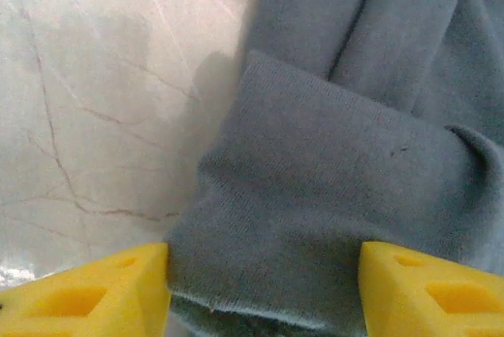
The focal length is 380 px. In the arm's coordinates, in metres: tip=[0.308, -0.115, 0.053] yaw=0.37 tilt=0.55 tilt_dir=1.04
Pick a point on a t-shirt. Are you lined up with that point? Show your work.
T-shirt: at (365, 79)
Going straight down, the gripper lands at: (265, 263)
Offset right in the picture ≈ 0.044 m
Offset up in the picture ≈ 0.043 m
Picture right, in the arm's axes = (cos(yaw), sin(yaw)) = (cos(0.37), sin(0.37)) = (0.932, 0.362)
Picture up, in the arm's axes = (-sin(yaw), cos(yaw)) = (-0.362, 0.932)
Move = offset right × picture right + offset up × picture up = 0.044 × (0.932, 0.362) + 0.043 × (-0.362, 0.932) = (0.025, 0.056) m
Target = tip + move = (0.308, -0.115) + (0.025, 0.056) = (0.333, -0.059) m
Distance to move = √(0.025² + 0.056²) = 0.061 m
Lined up (within 0.02 m)? 0.061 ≥ 0.02, so no
